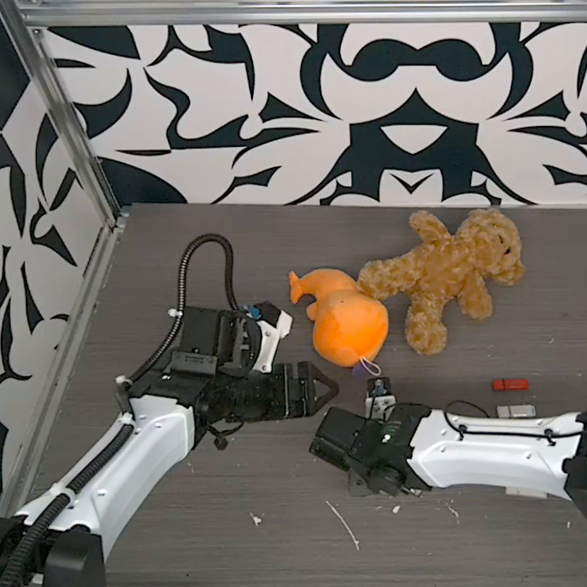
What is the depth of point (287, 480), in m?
0.90
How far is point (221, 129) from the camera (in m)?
1.13
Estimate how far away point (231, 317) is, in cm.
71.4
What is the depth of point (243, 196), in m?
1.24
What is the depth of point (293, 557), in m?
0.84
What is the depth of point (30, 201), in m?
1.01
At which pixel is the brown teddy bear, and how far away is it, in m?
(462, 262), 1.061 m
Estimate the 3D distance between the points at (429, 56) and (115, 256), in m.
0.68
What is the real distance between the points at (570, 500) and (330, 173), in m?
0.85
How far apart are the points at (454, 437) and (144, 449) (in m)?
0.28
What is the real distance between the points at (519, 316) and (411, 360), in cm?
21.5
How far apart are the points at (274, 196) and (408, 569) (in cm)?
72.7
